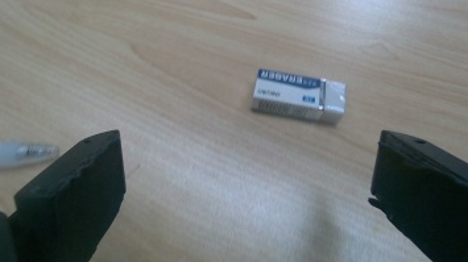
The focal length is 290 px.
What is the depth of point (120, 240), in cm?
11.6
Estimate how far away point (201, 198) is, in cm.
12.4
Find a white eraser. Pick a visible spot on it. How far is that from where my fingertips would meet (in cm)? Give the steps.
Where the fingertips would meet: pixel (245, 142), depth ≈ 11.2 cm
White eraser: pixel (299, 94), depth ≈ 13.5 cm
Forward = object depth - fingertip depth = 13.5 - 11.2 = 2.3 cm
Right of the fingertips ≈ 2.8 cm
Down from the fingertips ≈ -2.2 cm
Straight-line distance = √(forward² + right² + down²) = √(2.3² + 2.8² + (-2.2)²) = 4.2 cm
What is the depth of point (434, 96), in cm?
14.7
